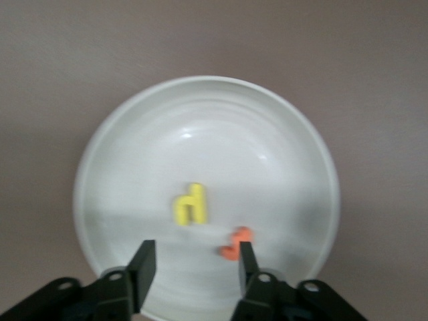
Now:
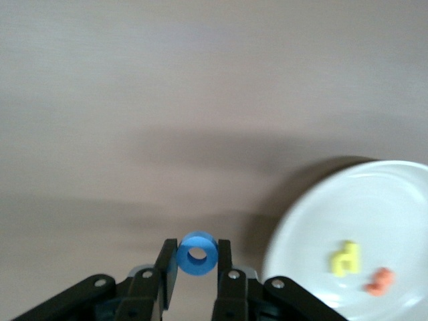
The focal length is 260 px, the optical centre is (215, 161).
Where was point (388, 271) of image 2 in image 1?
[251, 232]
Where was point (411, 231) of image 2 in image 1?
[275, 183]
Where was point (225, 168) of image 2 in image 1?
[59, 82]
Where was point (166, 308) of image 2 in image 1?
on the gripper
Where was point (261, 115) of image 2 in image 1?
[98, 28]
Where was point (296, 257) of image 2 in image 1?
[132, 193]
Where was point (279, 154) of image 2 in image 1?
[118, 72]
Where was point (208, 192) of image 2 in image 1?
[40, 106]
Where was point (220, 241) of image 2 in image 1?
on the gripper
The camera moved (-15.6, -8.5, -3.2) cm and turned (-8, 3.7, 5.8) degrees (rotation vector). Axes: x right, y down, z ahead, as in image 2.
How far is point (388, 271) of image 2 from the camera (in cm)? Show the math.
In image 1: (251, 232)
Lens distortion: small
Without the rotation = (251, 232) rotated by (8, -3.7, -5.8) degrees = (238, 191)
Shift in x = 238 − 388 = -150 px
Pixels from centre = 238 − 215 = 23 px
Depth = (focal length × move right − pixels from centre × move ahead) ÷ shift = (260 × (-15.6) − 23 × (-3.2)) ÷ (-150) = (-4056 − (-73.6)) ÷ (-150) = -3982.4 ÷ (-150) = 26.5 cm
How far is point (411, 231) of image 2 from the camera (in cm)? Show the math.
In image 1: (275, 183)
Lens distortion: small
Without the rotation = (275, 183) rotated by (8, -3.7, -5.8) degrees = (258, 141)
Shift in x = 258 − 411 = -153 px
Pixels from centre = 258 − 215 = 43 px
Depth = (focal length × move right − pixels from centre × move ahead) ÷ shift = (260 × (-15.6) − 43 × (-3.2)) ÷ (-153) = (-4056 − (-137.6)) ÷ (-153) = -3918.4 ÷ (-153) = 25.6 cm
